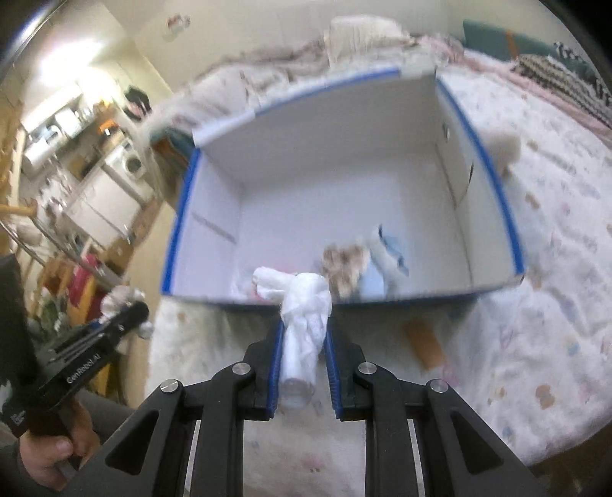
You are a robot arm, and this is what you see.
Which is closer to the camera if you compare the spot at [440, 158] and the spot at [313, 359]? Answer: spot at [313, 359]
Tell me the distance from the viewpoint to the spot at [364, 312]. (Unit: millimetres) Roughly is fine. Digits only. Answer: 246
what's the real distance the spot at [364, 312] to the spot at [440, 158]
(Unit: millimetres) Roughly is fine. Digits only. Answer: 231
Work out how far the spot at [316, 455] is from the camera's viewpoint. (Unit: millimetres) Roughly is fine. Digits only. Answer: 177
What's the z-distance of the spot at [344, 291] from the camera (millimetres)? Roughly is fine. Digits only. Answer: 196
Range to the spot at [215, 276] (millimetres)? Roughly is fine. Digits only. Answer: 317
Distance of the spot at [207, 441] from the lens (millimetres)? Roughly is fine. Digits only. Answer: 43
